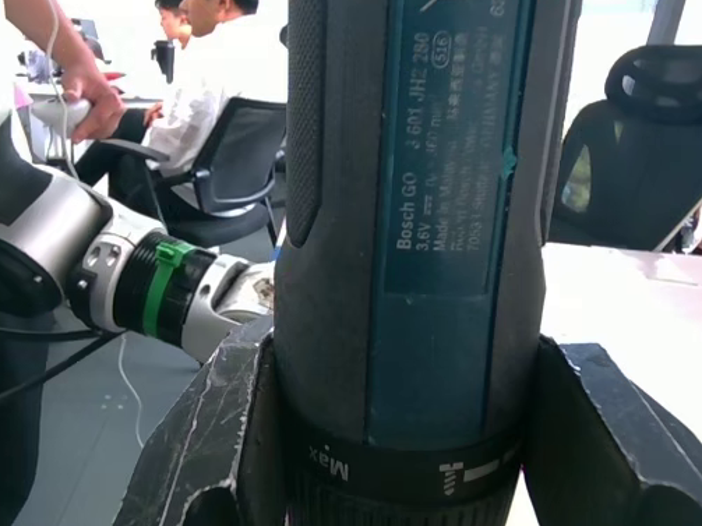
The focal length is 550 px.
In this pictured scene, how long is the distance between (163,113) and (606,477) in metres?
1.603

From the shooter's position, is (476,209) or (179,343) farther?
(179,343)

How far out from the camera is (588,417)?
6.5 cm

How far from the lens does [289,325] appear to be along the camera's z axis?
0.240 ft

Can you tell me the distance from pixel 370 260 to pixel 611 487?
3.8 cm

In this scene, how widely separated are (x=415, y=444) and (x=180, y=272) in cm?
22.9

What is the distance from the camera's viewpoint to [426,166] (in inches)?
2.42

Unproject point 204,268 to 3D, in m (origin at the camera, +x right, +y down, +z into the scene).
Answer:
(-0.074, 0.003, 0.279)

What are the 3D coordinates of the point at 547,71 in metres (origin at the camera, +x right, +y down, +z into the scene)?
(0.023, -0.022, 0.062)

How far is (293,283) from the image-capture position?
71 millimetres

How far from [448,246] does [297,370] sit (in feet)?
0.087

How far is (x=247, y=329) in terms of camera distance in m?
0.084

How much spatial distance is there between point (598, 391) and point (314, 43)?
0.177ft

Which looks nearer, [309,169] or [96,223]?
[309,169]

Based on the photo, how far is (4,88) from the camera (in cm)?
25.5

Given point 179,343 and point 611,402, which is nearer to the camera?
point 611,402

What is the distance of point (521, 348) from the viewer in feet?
0.238

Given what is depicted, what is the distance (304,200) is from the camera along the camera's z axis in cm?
6.7

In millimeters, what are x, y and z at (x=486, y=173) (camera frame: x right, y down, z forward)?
(16, -10, 62)

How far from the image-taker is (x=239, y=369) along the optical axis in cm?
7.2

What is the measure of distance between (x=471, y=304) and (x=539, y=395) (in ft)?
0.076
